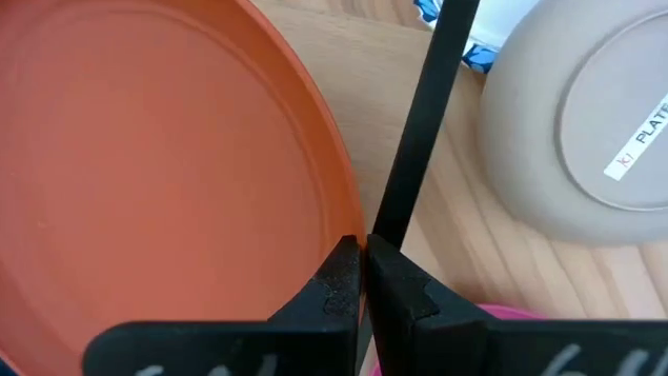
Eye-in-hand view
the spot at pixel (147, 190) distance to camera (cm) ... 14
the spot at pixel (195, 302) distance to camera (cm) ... 14
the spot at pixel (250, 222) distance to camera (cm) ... 13
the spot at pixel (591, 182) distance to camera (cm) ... 22
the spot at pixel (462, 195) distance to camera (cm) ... 28
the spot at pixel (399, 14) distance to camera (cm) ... 28
